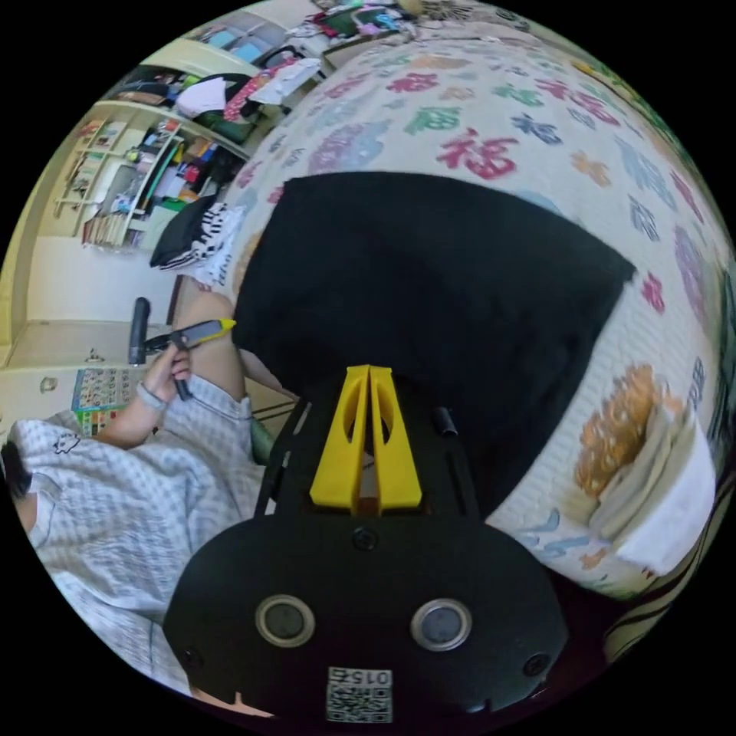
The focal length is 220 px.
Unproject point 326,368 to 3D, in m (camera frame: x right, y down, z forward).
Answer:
(-0.063, -0.008, 0.307)

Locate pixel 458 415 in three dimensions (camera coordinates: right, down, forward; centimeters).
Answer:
(9.7, 4.5, 22.3)

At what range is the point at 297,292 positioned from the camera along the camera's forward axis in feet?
1.034

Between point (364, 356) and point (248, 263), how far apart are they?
1.207 ft

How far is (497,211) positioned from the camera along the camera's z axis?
18.2cm

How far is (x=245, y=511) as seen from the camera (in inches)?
9.74

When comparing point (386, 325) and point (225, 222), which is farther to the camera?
point (225, 222)

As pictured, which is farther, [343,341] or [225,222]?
[225,222]

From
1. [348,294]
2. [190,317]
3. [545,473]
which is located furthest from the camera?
[190,317]

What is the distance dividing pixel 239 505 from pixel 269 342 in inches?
10.87

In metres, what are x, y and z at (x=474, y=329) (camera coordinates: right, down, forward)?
(0.112, -0.047, 0.211)

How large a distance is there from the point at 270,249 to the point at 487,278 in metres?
0.372

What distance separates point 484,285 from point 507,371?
0.095 metres

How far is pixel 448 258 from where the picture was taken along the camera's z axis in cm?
21.7

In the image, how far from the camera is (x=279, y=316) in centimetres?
33.8

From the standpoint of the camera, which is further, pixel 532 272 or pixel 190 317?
pixel 190 317

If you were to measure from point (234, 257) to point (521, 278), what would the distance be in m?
0.583

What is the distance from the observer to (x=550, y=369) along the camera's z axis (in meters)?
0.174

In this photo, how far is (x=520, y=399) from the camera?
7.55 inches

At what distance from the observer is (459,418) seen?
0.222 metres

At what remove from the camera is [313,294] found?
30.3 centimetres

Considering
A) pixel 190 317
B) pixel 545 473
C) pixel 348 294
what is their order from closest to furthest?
pixel 545 473 < pixel 348 294 < pixel 190 317
